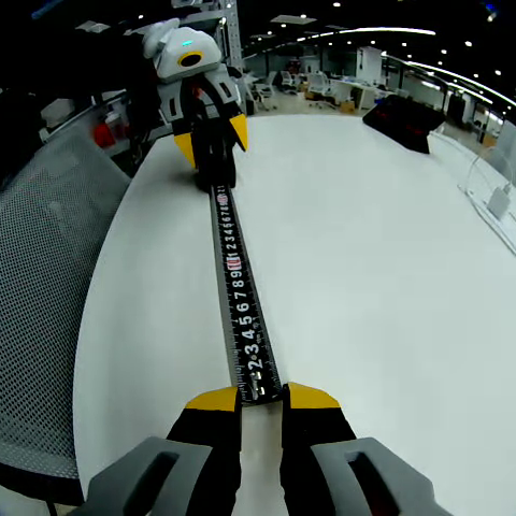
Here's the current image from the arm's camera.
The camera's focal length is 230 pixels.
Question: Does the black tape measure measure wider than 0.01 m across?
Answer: yes

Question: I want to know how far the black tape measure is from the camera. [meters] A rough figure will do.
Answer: 0.12 m

